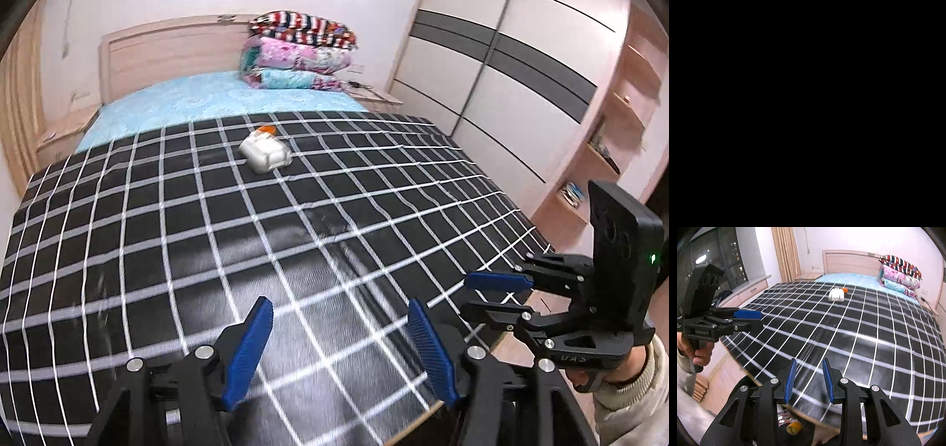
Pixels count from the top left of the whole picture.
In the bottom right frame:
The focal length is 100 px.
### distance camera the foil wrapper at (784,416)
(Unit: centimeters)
about 30.4 centimeters

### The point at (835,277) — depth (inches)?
about 55.3 inches

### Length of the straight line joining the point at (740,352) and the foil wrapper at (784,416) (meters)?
about 0.290 meters

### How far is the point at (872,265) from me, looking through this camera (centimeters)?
about 122.3 centimeters

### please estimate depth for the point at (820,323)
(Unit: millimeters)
about 259 millimeters

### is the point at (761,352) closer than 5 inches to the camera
no

